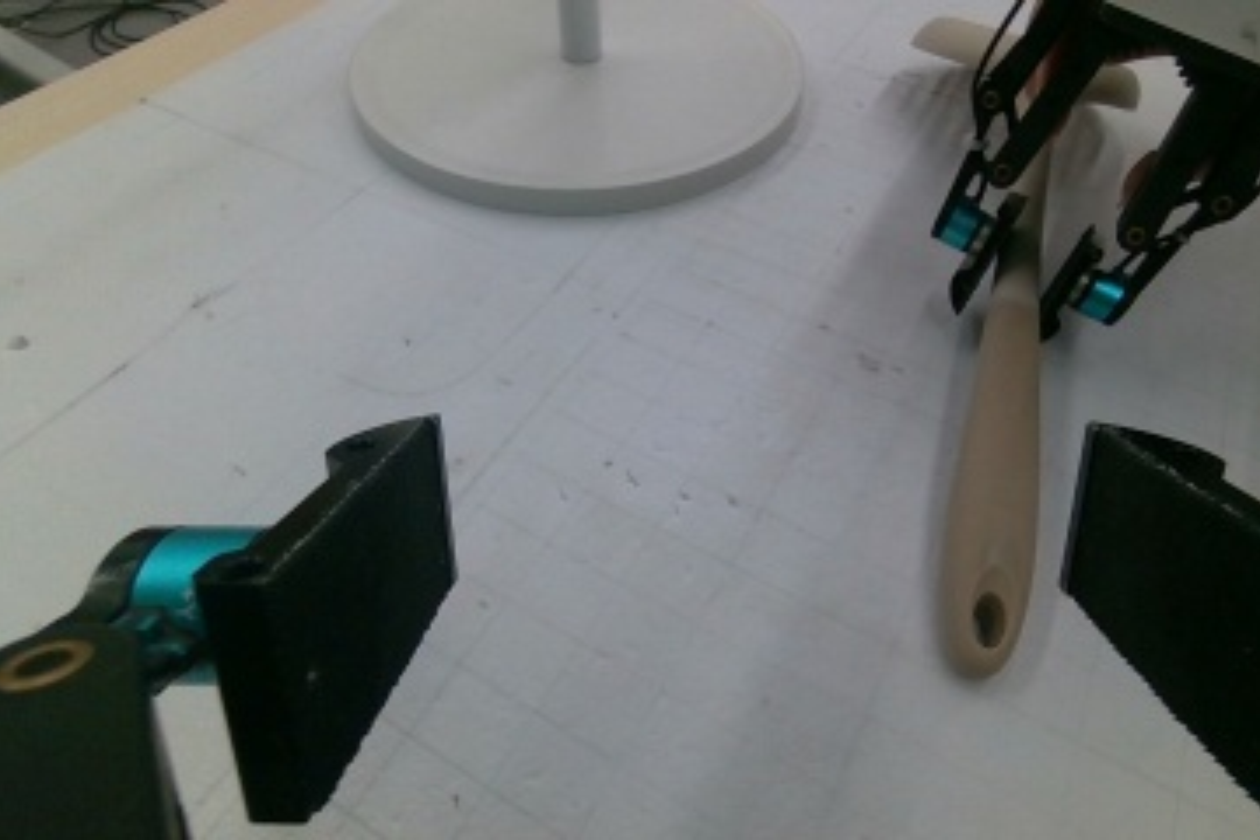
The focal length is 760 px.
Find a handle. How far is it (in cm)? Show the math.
Position in the image: (999, 474)
Edges: (959, 438), (1036, 446)
Span in the image = sqrt((1036 - 959)^2 + (446 - 438)^2) = 77 px
Real span ≈ 2.1 cm
Distance = focal length * real span / span in the image = 760 * 2.1 / 77 = 20.7 cm
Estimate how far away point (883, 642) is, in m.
0.20
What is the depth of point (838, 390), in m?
0.25
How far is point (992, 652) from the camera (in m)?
0.19
